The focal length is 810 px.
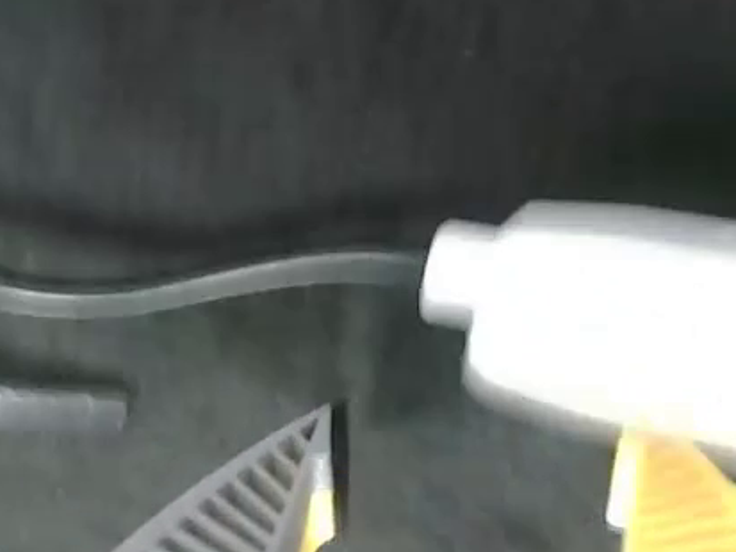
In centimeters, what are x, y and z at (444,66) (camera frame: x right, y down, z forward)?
(1.0, -2.8, 10.9)

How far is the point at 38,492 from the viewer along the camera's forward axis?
6.37 inches

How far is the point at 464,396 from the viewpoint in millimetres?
128

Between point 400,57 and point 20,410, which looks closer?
point 400,57

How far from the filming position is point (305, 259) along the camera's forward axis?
0.13 metres

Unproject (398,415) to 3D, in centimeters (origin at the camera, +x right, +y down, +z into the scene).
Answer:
(0.5, 2.3, 13.3)

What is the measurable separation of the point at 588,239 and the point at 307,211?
0.147 feet

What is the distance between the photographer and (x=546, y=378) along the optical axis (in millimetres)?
102

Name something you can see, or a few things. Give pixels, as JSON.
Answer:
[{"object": "thin cable", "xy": [179, 292]}]

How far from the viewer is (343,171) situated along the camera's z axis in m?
0.12

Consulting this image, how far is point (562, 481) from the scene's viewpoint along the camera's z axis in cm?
12.9

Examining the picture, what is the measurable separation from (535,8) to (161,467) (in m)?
0.10

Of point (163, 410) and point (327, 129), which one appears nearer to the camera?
point (327, 129)

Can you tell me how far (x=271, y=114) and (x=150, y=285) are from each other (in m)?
0.04

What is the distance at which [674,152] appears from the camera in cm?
10.5

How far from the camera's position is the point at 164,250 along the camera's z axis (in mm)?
132

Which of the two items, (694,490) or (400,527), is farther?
(400,527)
